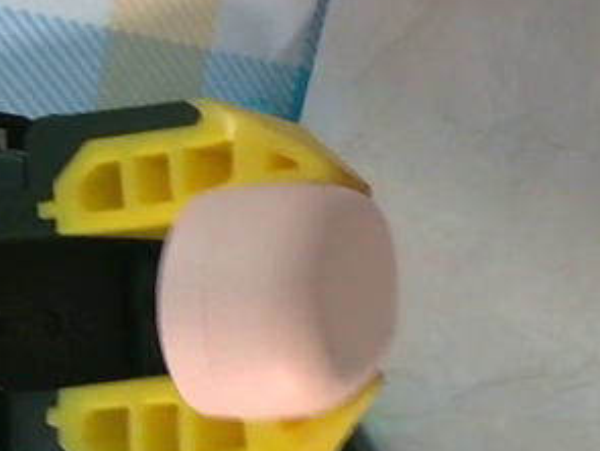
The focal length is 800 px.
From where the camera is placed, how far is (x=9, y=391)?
18.7 centimetres

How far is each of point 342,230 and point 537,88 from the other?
0.978 feet

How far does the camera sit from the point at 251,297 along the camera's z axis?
129 millimetres

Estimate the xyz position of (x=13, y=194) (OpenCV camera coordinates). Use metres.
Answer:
(-0.061, -0.007, 0.181)

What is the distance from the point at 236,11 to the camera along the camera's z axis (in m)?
0.722

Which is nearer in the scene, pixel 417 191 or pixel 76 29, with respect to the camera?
pixel 417 191

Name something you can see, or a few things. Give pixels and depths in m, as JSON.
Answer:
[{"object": "pink pebble-shaped charging case", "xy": [275, 303], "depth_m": 0.128}]

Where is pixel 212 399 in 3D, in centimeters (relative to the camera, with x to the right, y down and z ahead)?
(-1.4, 2.9, 13.8)

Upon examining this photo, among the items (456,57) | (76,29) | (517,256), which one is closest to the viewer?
(517,256)

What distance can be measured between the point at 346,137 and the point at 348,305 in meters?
0.486

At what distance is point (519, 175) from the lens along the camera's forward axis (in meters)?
0.410

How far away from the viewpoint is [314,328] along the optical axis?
130 millimetres

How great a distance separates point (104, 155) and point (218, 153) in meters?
0.024

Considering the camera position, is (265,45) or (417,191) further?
(265,45)

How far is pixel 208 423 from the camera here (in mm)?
162

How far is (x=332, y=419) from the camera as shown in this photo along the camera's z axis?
0.508ft

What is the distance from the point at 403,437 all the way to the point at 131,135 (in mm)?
371

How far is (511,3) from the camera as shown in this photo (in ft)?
1.413
